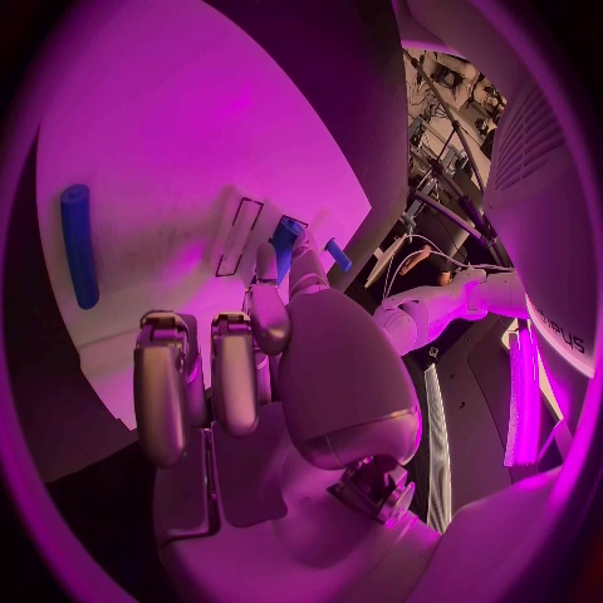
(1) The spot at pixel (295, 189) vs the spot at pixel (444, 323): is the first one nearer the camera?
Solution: Yep.
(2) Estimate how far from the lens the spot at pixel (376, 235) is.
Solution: Around 49.0 cm.
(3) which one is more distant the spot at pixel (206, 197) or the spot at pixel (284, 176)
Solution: The spot at pixel (284, 176).
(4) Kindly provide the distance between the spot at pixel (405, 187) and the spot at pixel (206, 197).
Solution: Around 50.3 cm.
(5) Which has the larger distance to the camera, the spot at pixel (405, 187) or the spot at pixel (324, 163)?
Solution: The spot at pixel (405, 187).
